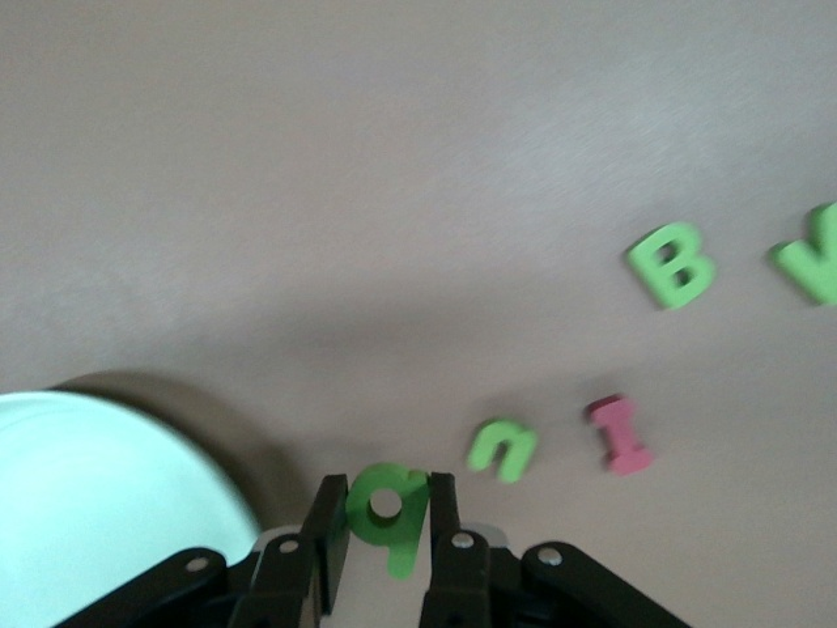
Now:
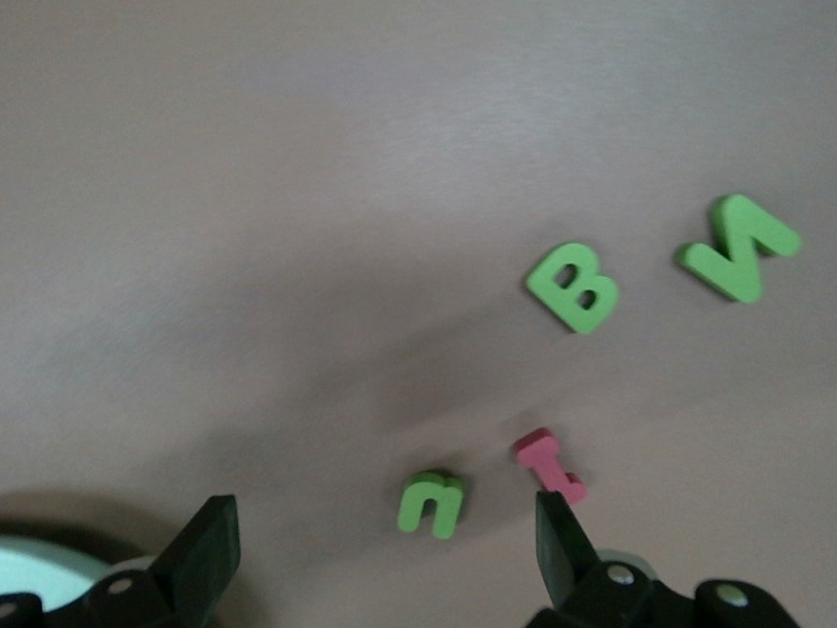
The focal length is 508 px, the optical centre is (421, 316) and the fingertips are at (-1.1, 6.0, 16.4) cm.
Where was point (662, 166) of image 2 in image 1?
[772, 168]
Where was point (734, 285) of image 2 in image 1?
[825, 285]
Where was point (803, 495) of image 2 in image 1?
out of view
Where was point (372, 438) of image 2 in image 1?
[458, 376]
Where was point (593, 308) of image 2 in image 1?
[686, 286]
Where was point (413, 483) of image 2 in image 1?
[490, 424]
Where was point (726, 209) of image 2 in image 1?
[827, 214]
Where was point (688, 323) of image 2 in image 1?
[774, 317]
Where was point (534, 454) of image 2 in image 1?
[607, 416]
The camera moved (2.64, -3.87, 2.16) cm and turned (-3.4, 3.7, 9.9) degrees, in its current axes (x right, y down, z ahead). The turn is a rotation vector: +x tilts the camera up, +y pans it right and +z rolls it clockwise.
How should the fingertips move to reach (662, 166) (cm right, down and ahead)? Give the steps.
In image 1: (772, 168)
Lens distortion: small
With the camera's turn undone = (772, 168) rotated by (3.4, -3.7, -9.9) degrees = (701, 87)
Disparity in y = 87 - 166 = -79 px
Pixels from centre = 87 - 316 = -229 px
Depth = (focal length · move down - pixels from centre · move ahead) / disparity = (508 · (-3.87) - (-229) · 2.16) / (-79) = (-1965.96 - (-494.64)) / (-79) = -1471.32 / (-79) = 18.6 cm
Right of the camera = (x - centre x) · depth / focal length = (662 - 421) · 18.6 / 508 = 8.8 cm
Down from the camera = (y - centre y) · depth / focal length = (166 - 316) · 18.6 / 508 = -5.5 cm
From the fingertips = (right, down, depth) - fingertips = (8.8, -5.5, 18.6) - (-1.1, 6.0, 16.4) = (9.9, -11.5, 2.2) cm
Would the fingertips close on that exact spot? no
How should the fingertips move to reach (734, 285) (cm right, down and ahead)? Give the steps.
In image 1: (825, 285)
Lens distortion: small
With the camera's turn undone = (825, 285) rotated by (3.4, -3.7, -9.9) degrees = (764, 193)
Disparity in y = 193 - 285 = -92 px
Pixels from centre = 193 - 316 = -123 px
Depth = (focal length · move down - pixels from centre · move ahead) / disparity = (508 · (-3.87) - (-123) · 2.16) / (-92) = (-1965.96 - (-265.68)) / (-92) = -1700.28 / (-92) = 18.5 cm
Right of the camera = (x - centre x) · depth / focal length = (734 - 421) · 18.5 / 508 = 11.4 cm
Down from the camera = (y - centre y) · depth / focal length = (285 - 316) · 18.5 / 508 = -1.1 cm
From the fingertips = (right, down, depth) - fingertips = (11.4, -1.1, 18.5) - (-1.1, 6.0, 16.4) = (12.5, -7.1, 2.1) cm
Would the fingertips close on that exact spot? no
